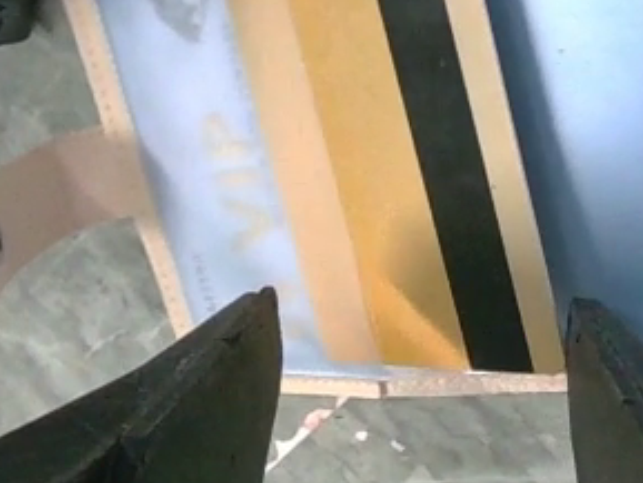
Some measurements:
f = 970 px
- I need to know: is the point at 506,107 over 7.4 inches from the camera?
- No.
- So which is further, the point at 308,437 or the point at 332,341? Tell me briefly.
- Probably the point at 308,437.
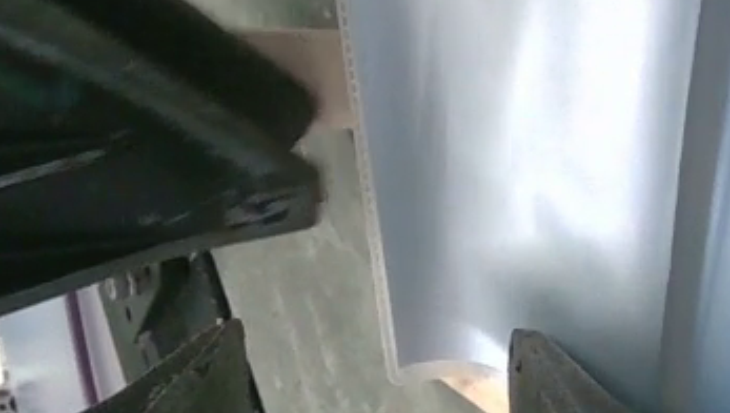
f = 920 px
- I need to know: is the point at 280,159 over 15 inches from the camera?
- No.
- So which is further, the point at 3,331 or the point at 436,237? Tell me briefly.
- Probably the point at 3,331.
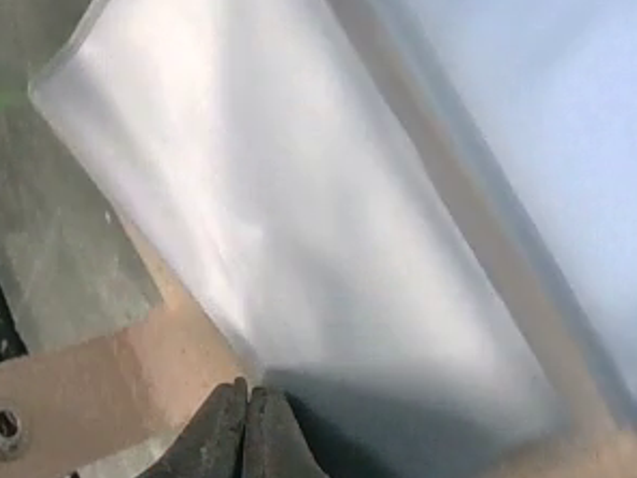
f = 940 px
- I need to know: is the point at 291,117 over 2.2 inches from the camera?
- Yes.
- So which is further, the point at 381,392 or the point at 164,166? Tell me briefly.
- Probably the point at 164,166.
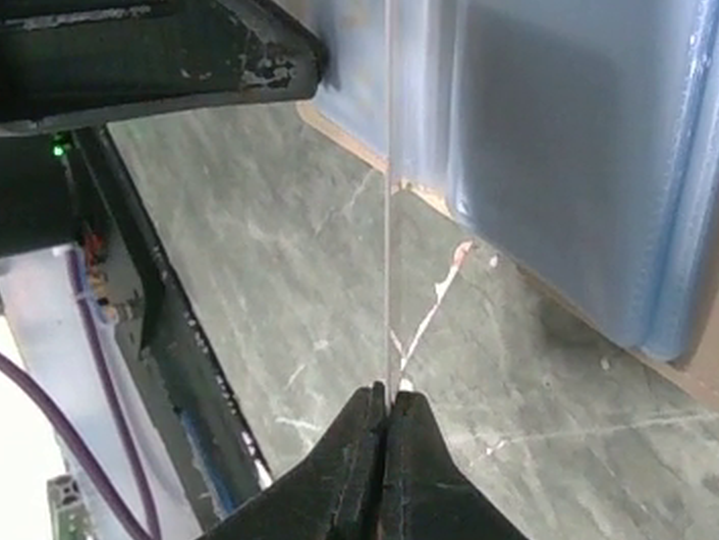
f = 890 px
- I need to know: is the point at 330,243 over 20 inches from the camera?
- No.
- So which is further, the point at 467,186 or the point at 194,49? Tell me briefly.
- Probably the point at 194,49.
